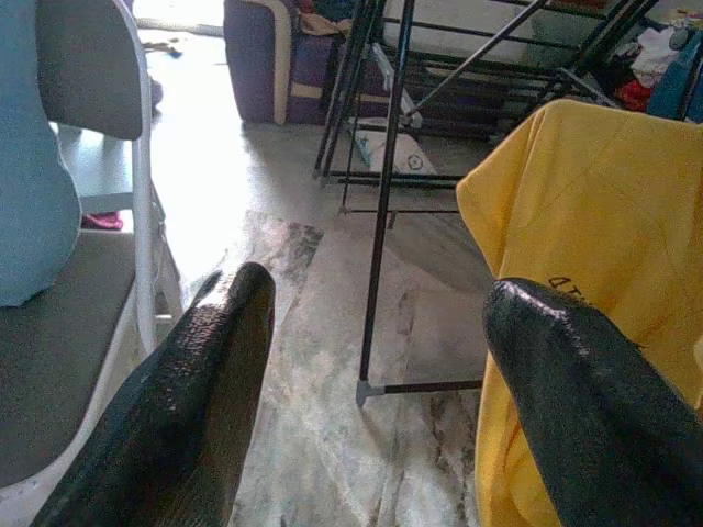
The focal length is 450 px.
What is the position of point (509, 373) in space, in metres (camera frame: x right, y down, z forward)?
(0.032, 0.024, 0.093)

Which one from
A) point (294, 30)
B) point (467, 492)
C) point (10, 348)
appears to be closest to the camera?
point (10, 348)

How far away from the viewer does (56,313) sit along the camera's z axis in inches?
18.91

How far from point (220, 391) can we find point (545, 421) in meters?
0.054

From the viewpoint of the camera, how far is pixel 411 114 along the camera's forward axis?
2.294ft

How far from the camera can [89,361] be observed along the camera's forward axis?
0.444 m

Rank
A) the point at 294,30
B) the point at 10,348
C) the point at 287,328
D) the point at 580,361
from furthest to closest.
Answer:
the point at 294,30 → the point at 287,328 → the point at 10,348 → the point at 580,361

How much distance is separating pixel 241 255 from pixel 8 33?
778 mm

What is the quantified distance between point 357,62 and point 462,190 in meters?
0.692

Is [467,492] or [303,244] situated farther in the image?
[303,244]

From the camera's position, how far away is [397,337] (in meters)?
1.016

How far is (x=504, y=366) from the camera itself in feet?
0.314

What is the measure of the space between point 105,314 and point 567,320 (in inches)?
20.63

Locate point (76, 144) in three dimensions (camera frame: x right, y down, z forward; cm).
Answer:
(-57.3, -23.7, 90.0)

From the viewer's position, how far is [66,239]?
1.541ft

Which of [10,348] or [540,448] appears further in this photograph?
[10,348]

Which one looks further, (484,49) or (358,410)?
(358,410)

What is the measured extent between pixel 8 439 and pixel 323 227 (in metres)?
0.941

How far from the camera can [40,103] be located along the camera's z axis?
1.380 ft

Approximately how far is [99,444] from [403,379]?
0.921m

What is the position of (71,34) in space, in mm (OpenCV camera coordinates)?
(-282, -223, 436)

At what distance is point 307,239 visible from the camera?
3.985 feet

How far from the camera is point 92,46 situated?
44.4 cm
